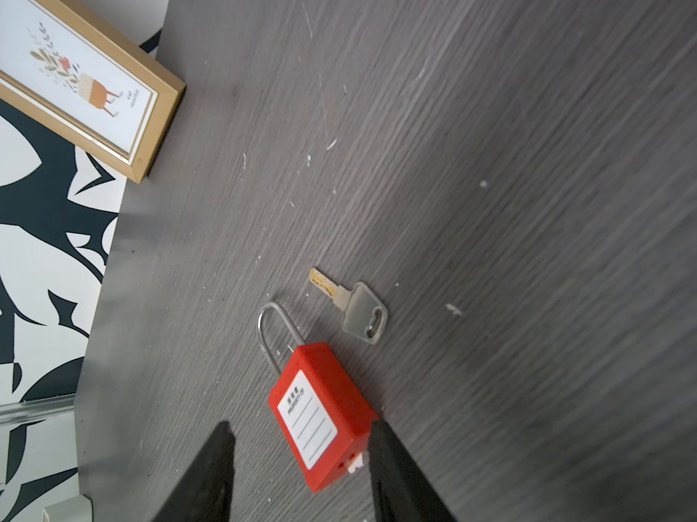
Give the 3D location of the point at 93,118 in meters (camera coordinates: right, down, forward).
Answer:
(-0.290, -0.153, 0.321)

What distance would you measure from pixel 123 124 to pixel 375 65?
0.326 metres

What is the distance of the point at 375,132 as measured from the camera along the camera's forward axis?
0.150 metres

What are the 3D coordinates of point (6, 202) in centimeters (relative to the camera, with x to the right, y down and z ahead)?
(-52.9, -8.6, 41.7)

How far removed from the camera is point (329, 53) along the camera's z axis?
0.173 meters

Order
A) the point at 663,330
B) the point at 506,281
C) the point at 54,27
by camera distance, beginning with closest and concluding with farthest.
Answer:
the point at 663,330 < the point at 506,281 < the point at 54,27

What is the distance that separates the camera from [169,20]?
0.357 m

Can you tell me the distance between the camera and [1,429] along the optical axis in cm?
61.2

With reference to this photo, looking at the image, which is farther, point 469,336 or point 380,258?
point 380,258

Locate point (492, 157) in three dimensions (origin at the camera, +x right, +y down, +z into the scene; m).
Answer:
(0.049, -0.034, 0.118)

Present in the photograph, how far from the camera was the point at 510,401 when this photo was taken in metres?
0.111

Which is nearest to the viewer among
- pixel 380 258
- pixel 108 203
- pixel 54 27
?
pixel 380 258

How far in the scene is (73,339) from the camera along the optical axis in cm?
62.6

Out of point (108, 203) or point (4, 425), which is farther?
point (4, 425)

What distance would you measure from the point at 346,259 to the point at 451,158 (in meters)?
0.062

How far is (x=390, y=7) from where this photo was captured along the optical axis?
14.8cm

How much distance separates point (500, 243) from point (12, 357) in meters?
0.901

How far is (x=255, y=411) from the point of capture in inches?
7.85

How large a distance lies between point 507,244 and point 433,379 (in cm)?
5.3

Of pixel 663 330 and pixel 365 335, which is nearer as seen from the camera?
pixel 663 330

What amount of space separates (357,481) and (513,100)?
0.515 ft

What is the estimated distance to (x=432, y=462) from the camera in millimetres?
126
